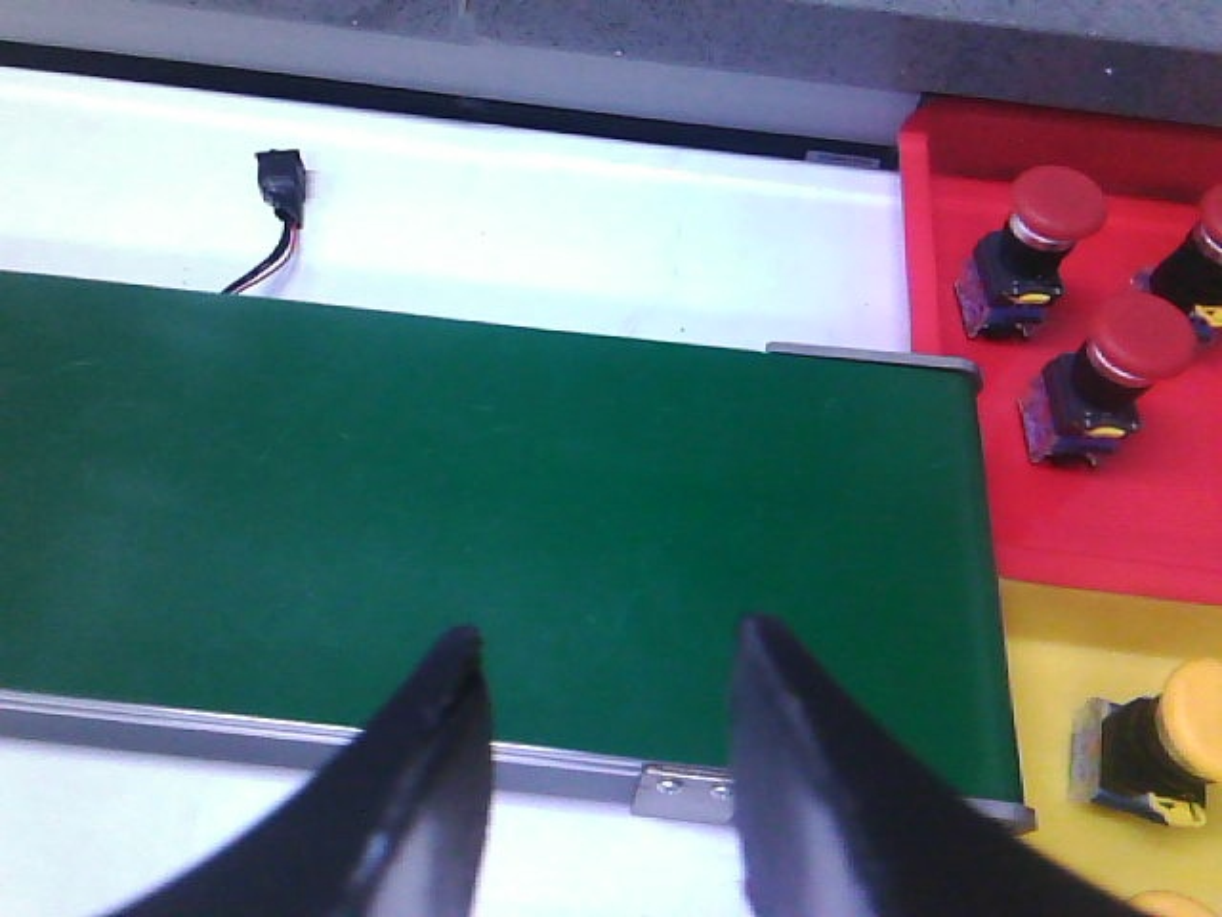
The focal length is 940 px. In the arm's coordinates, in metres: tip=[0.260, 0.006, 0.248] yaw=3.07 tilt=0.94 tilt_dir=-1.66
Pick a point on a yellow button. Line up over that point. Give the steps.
Yellow button: at (1173, 744)
Spot straight below the gripper: (616, 893)
Offset right in the picture ≈ 0.165 m
Offset up in the picture ≈ 0.038 m
Picture right, in the arm's axes = (cos(yaw), sin(yaw)) = (cos(3.07), sin(3.07)) = (-0.997, 0.072)
Picture up, in the arm's axes = (-sin(yaw), cos(yaw)) = (-0.072, -0.997)
Move = offset right * picture right + offset up * picture up = 0.165 * (-0.997, 0.072) + 0.038 * (-0.072, -0.997) = (-0.167, -0.026) m
New position = tip + move = (0.260, 0.006) + (-0.167, -0.026) = (0.093, -0.020) m
Length of the move = sqrt((-0.167)^2 + (-0.026)^2) = 0.169 m
Lined up before the move (within 0.02 m)? 0.169 >= 0.02, so no
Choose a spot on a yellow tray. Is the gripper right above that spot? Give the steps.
Yellow tray: at (1070, 669)
Spot straight below the gripper: (616, 893)
Offset right in the picture ≈ 0.173 m
Offset up in the picture ≈ 0.084 m
Picture right, in the arm's axes = (cos(yaw), sin(yaw)) = (cos(3.07), sin(3.07)) = (-0.997, 0.072)
Picture up, in the arm's axes = (-sin(yaw), cos(yaw)) = (-0.072, -0.997)
Move = offset right * picture right + offset up * picture up = 0.173 * (-0.997, 0.072) + 0.084 * (-0.072, -0.997) = (-0.179, -0.071) m
New position = tip + move = (0.260, 0.006) + (-0.179, -0.071) = (0.081, -0.065) m
Length of the move = sqrt((-0.179)^2 + (-0.071)^2) = 0.193 m
Lined up (within 0.02 m)? 0.193 >= 0.02, so no
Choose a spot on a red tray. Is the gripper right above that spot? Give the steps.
Red tray: at (1108, 518)
Spot straight below the gripper: (616, 893)
Offset right in the picture ≈ 0.205 m
Offset up in the picture ≈ 0.145 m
Picture right, in the arm's axes = (cos(yaw), sin(yaw)) = (cos(3.07), sin(3.07)) = (-0.997, 0.072)
Picture up, in the arm's axes = (-sin(yaw), cos(yaw)) = (-0.072, -0.997)
Move = offset right * picture right + offset up * picture up = 0.205 * (-0.997, 0.072) + 0.145 * (-0.072, -0.997) = (-0.215, -0.130) m
New position = tip + move = (0.260, 0.006) + (-0.215, -0.130) = (0.045, -0.124) m
Length of the move = sqrt((-0.215)^2 + (-0.130)^2) = 0.251 m
Lined up (within 0.02 m)? 0.251 >= 0.02, so no
